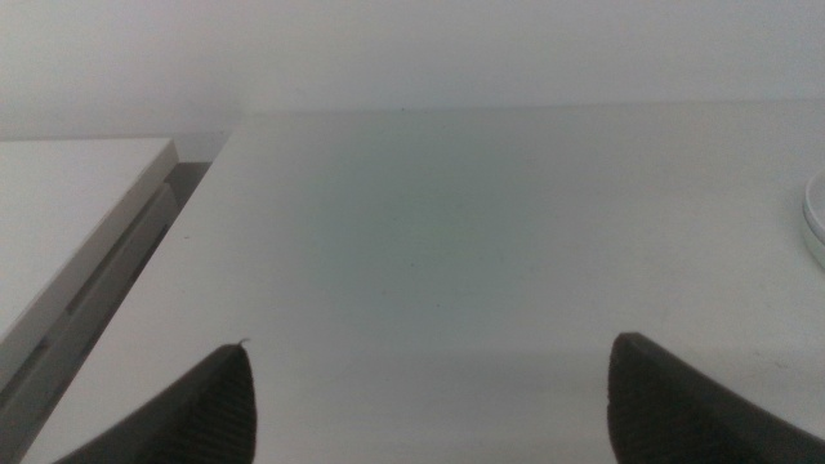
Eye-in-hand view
The side offset from the fingertips to the ledge located at (77,219) works out to 26.9 centimeters to the left.
Seen from the camera, the ledge located at (77,219) lies at a depth of 46.7 centimeters.
